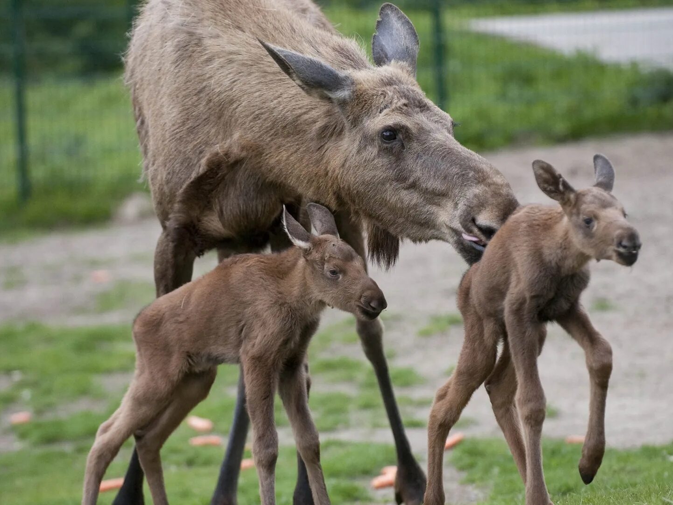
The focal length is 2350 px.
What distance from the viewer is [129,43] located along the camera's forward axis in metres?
15.8

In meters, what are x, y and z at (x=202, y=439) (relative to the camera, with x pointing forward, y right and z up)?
(18.00, -1.02, -1.43)

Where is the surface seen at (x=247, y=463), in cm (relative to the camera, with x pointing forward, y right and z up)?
(1698, -65, -152)

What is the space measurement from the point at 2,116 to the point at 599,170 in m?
24.7

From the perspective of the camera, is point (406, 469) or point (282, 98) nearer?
point (282, 98)

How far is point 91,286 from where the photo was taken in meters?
26.7

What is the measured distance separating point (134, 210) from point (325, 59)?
19.4 meters

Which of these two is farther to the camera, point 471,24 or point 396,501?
point 471,24

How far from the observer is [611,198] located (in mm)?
9385

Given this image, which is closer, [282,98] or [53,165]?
[282,98]

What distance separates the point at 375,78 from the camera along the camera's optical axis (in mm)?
11967

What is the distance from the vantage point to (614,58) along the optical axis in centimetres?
3486

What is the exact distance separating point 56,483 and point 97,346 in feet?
20.9

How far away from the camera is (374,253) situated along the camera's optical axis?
488 inches

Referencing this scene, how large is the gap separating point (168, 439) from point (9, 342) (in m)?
5.45

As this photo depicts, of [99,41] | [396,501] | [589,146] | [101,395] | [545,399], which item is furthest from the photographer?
[99,41]

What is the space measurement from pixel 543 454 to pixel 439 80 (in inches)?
695

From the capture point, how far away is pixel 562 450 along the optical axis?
1512 cm

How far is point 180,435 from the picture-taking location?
61.2 ft

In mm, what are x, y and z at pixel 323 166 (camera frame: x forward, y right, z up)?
(12056, -66, 439)

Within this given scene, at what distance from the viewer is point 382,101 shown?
11.7 metres

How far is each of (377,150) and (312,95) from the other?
0.51 m

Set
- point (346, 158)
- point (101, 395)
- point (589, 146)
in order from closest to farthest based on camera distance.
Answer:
point (346, 158) < point (101, 395) < point (589, 146)
